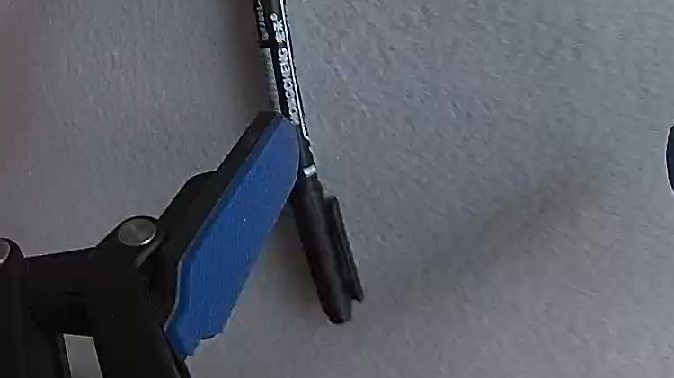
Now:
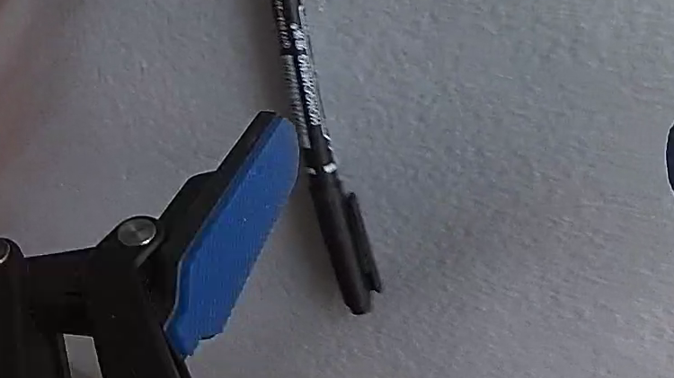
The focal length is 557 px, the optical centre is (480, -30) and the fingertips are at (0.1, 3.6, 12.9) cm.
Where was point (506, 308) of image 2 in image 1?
[495, 320]
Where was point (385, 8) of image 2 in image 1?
out of view
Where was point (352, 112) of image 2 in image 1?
[334, 111]
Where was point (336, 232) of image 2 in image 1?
[315, 237]
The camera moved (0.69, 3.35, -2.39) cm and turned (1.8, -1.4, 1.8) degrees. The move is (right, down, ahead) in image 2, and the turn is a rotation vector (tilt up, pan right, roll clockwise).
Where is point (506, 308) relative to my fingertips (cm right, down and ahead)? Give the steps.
Same point in image 1: (495, 320)
Lens distortion: too large to triangulate
Depth ≈ 17.0 cm
Right of the camera ≈ 0.9 cm
Down from the camera ≈ 11.9 cm
Offset = (right, down, depth) - fingertips = (0.9, 11.9, 17.0) - (0.1, 3.6, 12.9) = (0.8, 8.3, 4.1) cm
If I closed now, would that point be between the fingertips? no
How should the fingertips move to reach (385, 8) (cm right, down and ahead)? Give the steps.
Same point in image 1: out of view, so can't triangulate
Depth ≈ 17.3 cm
Right of the camera = (x - centre x) × depth / focal length = (385 - 480) × 17.3 / 557 = -3.0 cm
Down from the camera = (y - centre y) × depth / focal length = (8 - (-30)) × 17.3 / 557 = 1.2 cm
Offset = (right, down, depth) - fingertips = (-3.0, 1.2, 17.3) - (0.1, 3.6, 12.9) = (-3.1, -2.4, 4.4) cm
If I closed now, would that point be between the fingertips? no
